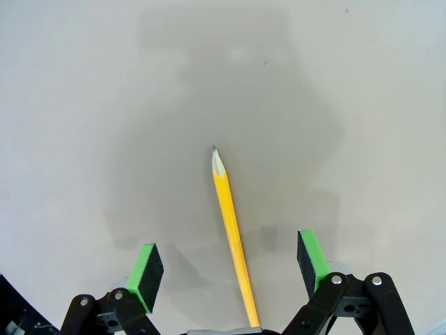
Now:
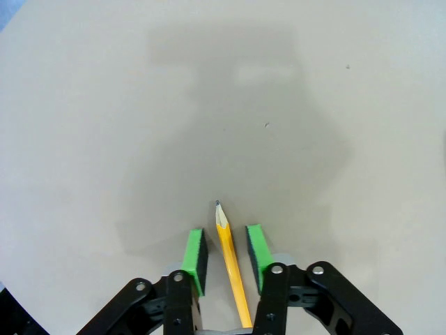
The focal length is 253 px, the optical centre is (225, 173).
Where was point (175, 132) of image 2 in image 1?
[169, 75]
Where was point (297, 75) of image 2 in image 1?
[297, 17]
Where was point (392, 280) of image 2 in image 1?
[398, 244]
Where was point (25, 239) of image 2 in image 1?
[12, 208]
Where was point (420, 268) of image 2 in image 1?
[426, 232]
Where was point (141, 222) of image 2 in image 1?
[132, 176]
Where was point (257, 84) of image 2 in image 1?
[255, 24]
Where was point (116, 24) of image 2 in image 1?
out of view
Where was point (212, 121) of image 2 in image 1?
[209, 61]
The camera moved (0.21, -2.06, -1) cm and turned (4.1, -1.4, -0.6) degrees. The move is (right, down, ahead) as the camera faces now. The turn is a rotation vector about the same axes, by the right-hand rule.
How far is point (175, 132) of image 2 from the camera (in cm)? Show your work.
Same point in image 1: (169, 75)
Lens distortion: too large to triangulate
Depth by eye ≈ 14.0 cm
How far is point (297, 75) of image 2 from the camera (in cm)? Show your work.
Same point in image 1: (297, 17)
Lens distortion: too large to triangulate
Depth by eye ≈ 12.6 cm
